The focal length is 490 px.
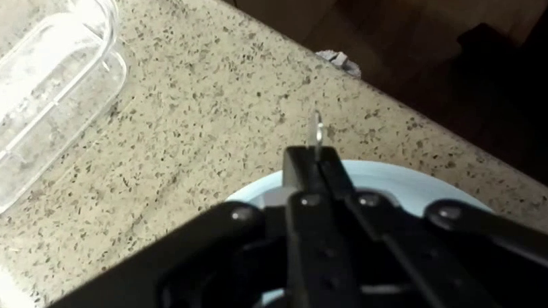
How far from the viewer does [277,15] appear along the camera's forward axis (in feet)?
3.306

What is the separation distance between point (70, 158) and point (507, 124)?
1.102 m

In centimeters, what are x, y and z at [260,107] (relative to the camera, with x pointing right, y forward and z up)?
(-1.0, 34.3, 3.3)

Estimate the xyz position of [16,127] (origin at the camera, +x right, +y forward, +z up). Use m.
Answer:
(-0.195, 0.357, 0.020)

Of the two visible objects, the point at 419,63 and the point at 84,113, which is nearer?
the point at 84,113

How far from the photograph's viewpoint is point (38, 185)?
1.115 ft

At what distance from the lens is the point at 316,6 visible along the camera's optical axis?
3.819 feet

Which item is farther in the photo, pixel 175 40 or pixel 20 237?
pixel 175 40

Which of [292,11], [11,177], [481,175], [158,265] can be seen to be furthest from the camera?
[292,11]

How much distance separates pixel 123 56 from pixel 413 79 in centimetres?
101.9

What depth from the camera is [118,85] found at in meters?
0.358

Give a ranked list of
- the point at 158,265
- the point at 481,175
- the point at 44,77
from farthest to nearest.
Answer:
1. the point at 44,77
2. the point at 481,175
3. the point at 158,265

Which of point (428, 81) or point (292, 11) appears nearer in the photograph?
point (292, 11)

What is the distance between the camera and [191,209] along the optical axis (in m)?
0.323

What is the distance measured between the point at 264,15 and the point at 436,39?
0.549 m

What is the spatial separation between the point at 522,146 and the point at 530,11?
369 millimetres

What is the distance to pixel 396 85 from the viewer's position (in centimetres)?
127.0

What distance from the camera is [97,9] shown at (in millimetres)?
384

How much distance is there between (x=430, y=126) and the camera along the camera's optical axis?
12.88 inches

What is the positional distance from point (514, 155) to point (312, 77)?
981 mm

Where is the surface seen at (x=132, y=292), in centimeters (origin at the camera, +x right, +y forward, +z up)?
(-2.7, 9.2, -2.6)

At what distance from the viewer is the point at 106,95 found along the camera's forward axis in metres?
0.356

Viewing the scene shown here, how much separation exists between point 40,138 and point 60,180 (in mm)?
38
